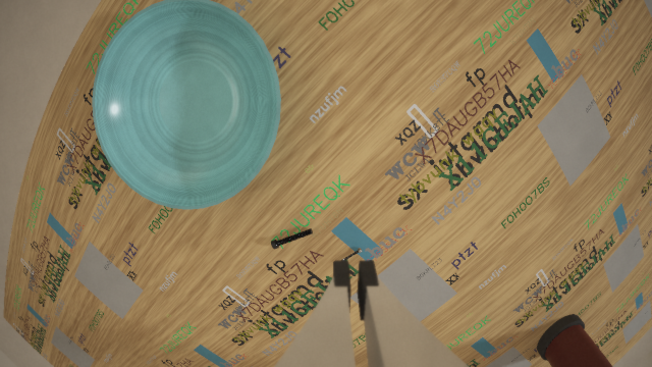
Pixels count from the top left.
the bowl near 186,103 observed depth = 266mm
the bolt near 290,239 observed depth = 306mm
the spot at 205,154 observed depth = 279mm
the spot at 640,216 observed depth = 311mm
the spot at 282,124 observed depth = 277mm
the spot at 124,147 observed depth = 253mm
